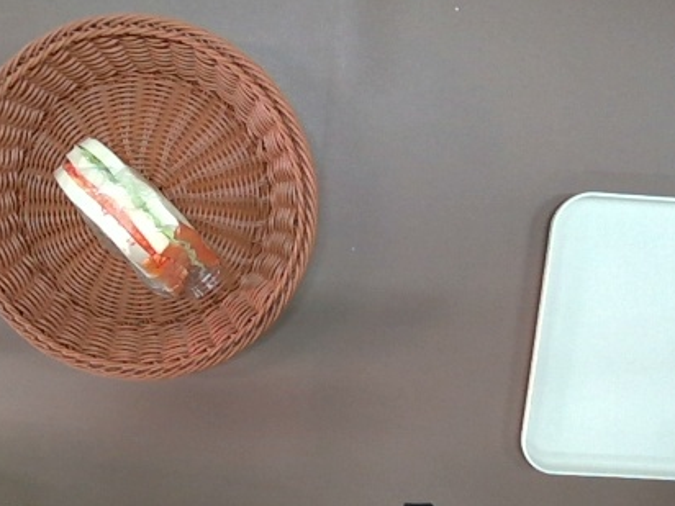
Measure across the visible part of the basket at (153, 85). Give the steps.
Physical size ≈ 28.9 cm
Edge pixels: (135, 17), (135, 377)
Apparent size = 377 - 17 = 360 px
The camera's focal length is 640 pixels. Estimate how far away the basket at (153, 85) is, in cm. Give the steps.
Depth = focal length * physical size / apparent size = 640 * 28.9 / 360 = 51.4 cm
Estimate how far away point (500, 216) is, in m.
0.57
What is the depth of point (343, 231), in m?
0.57
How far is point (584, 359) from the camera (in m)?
0.58
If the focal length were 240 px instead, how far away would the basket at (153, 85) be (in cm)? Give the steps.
Depth = focal length * physical size / apparent size = 240 * 28.9 / 360 = 19.3 cm
